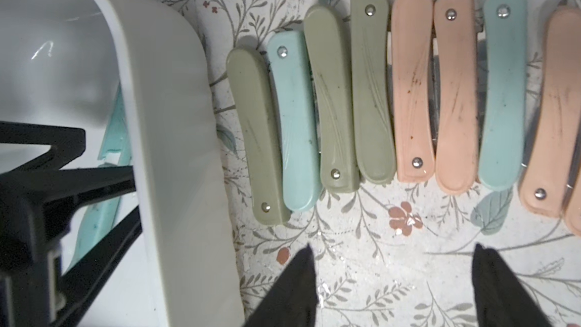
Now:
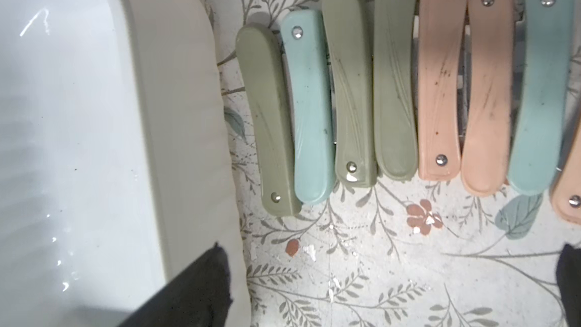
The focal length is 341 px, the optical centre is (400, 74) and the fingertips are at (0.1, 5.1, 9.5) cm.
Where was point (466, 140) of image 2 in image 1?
[439, 143]
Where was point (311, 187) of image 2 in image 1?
[299, 195]
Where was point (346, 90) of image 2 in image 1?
[328, 102]
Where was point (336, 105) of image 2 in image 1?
[319, 117]
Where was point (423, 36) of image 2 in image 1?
[395, 50]
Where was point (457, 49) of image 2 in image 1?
[426, 60]
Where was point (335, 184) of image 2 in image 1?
[321, 191]
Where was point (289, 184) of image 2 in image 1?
[279, 194]
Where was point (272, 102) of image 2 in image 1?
[261, 117]
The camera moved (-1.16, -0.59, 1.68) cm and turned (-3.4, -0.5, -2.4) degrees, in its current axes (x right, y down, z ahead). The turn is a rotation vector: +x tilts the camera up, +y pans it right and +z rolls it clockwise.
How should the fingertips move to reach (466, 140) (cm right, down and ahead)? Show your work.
In image 1: (439, 143)
Lens distortion: small
Corrected for the turn = (439, 143) rotated by (3.4, 0.5, 2.4) degrees = (439, 124)
Parallax in x = 439 − 466 = -27 px
Pixels from centre = 439 − 400 = 39 px
Depth = (focal length × move right − pixels from centre × move ahead) / parallax = (341 × (-1.16) − 39 × 1.68) / (-27) = (-395.56 − 65.52) / (-27) = -461.08 / (-27) = 17.1 cm
Right of the camera ≈ 3.3 cm
Down from the camera ≈ 3.1 cm
Offset = (right, down, depth) − fingertips = (3.3, 3.1, 17.1) − (0.1, 5.1, 9.5) = (3.2, -2.0, 7.6) cm
Between the fingers? no
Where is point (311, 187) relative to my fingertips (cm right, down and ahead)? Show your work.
In image 1: (299, 195)
Lens distortion: small
Corrected for the turn = (299, 195) rotated by (3.4, 0.5, 2.4) degrees = (300, 168)
Parallax in y = 168 − 187 = -19 px
Pixels from centre = 168 − 74 = 94 px
Depth = (focal length × move down − pixels from centre × move ahead) / parallax = (341 × (-0.59) − 94 × 1.68) / (-19) = (-201.19 − 157.92) / (-19) = -359.11 / (-19) = 18.9 cm
Right of the camera ≈ -4.9 cm
Down from the camera ≈ 5.9 cm
Offset = (right, down, depth) − fingertips = (-4.9, 5.9, 18.9) − (0.1, 5.1, 9.5) = (-5.0, 0.8, 9.4) cm
Between the fingers? no
